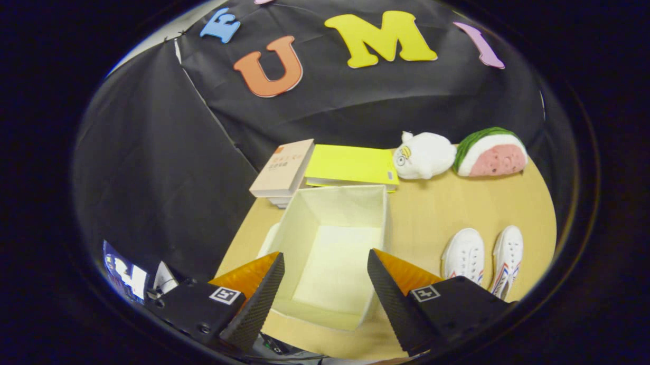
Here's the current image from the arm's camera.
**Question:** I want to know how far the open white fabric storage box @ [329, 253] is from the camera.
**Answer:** 378 mm

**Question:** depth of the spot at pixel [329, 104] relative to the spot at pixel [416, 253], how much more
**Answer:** 313 mm

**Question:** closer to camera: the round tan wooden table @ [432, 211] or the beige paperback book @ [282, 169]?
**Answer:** The round tan wooden table

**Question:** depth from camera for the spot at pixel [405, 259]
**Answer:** 308 mm

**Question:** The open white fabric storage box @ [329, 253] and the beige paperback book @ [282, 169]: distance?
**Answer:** 322 mm

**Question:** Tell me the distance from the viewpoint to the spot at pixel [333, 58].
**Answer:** 456 mm

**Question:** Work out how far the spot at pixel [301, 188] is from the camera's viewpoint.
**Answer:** 506 mm

